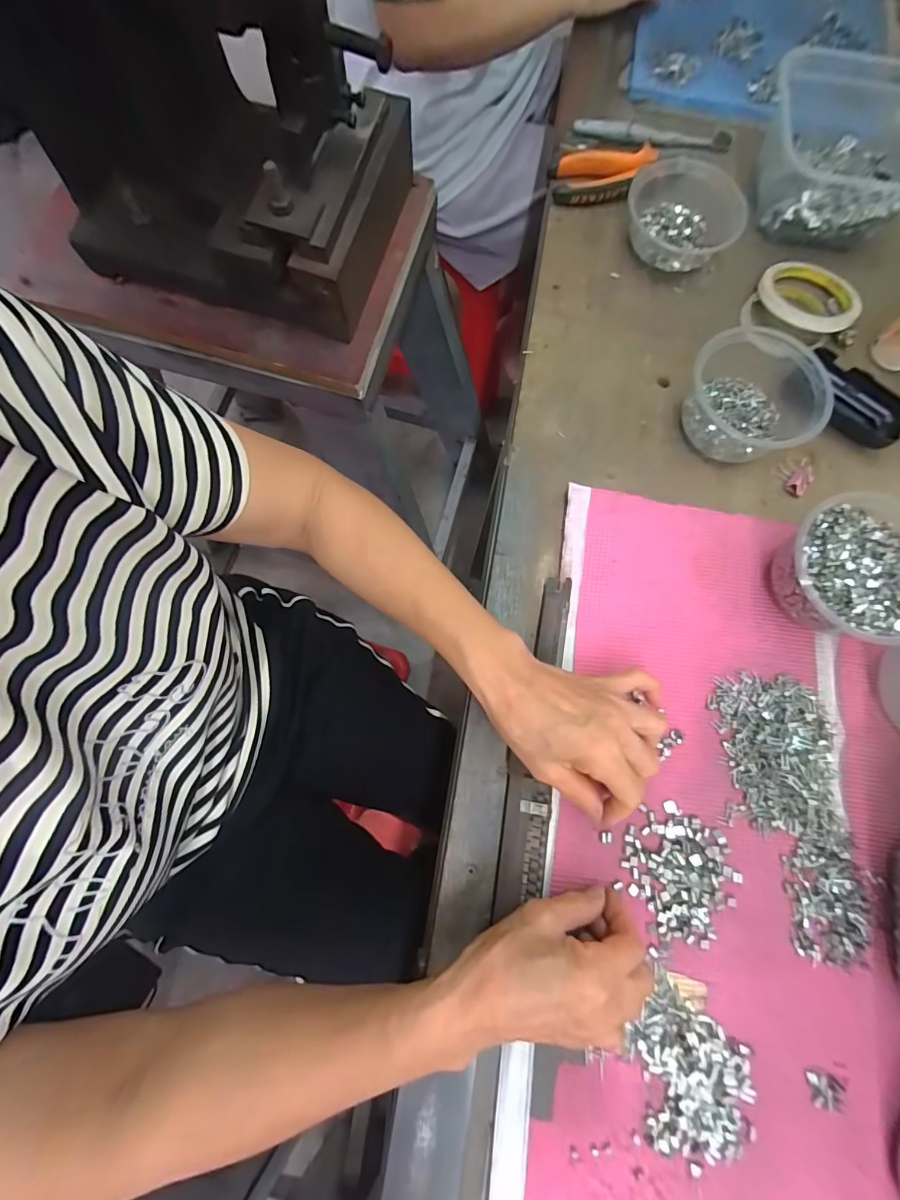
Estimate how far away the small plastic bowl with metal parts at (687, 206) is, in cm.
47.2
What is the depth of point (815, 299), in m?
0.460
